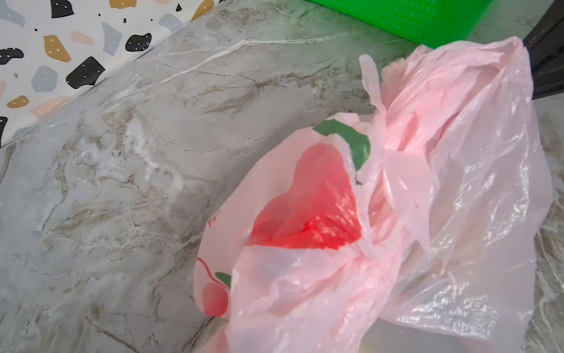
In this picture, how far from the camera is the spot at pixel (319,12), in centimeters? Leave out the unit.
49
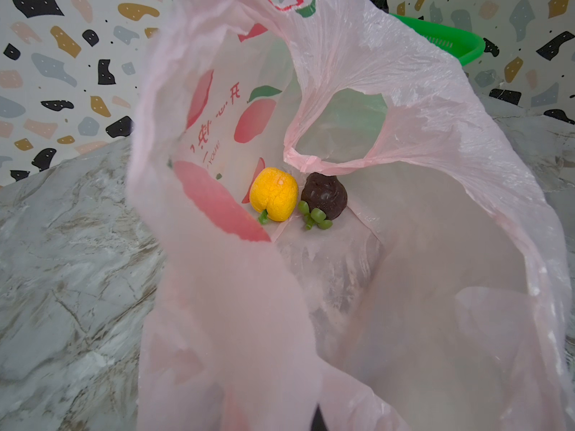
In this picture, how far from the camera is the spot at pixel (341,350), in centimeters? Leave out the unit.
23
